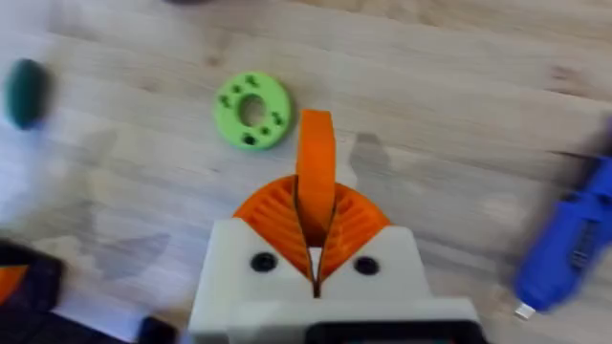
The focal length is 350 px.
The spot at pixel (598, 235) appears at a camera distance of 31.1 centimetres.
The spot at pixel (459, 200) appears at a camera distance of 37.2 centimetres.
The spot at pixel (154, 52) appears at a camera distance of 43.4 centimetres.
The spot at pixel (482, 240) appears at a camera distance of 36.6 centimetres.
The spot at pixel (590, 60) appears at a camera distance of 35.4 centimetres.
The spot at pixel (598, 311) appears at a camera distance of 34.3 centimetres.
